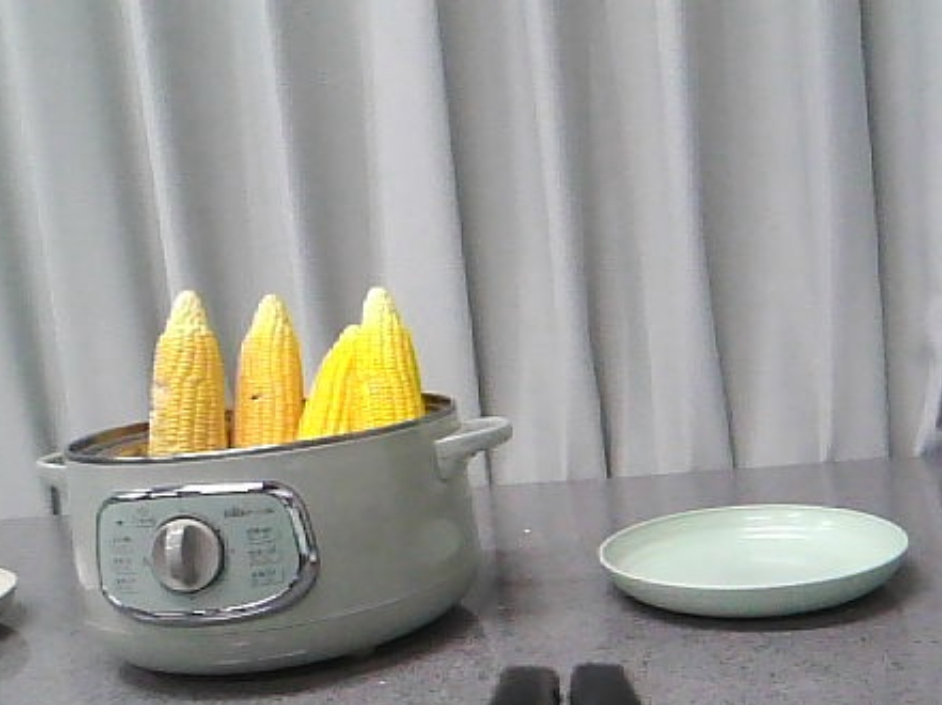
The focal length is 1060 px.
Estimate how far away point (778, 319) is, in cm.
105.5
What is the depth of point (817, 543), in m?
0.730
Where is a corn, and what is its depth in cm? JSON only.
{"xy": [189, 364], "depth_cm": 69.9}
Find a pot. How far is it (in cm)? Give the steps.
Location: (236, 560)
Edge pixels: (76, 559), (474, 521)
Apparent size = √((474 - 76)² + (559 - 521)²) = 400 px
Physical size ≈ 22.8 cm
Distance from the camera = focal length · physical size / apparent size = 1060 · 22.8 / 400 = 60.4 cm
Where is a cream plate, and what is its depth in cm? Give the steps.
Location: (729, 560)
Edge pixels: (601, 560), (900, 560)
Apparent size = 900 - 601 = 299 px
Physical size ≈ 19.0 cm
Distance from the camera = focal length · physical size / apparent size = 1060 · 19.0 / 299 = 67.4 cm
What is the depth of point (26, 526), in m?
1.103
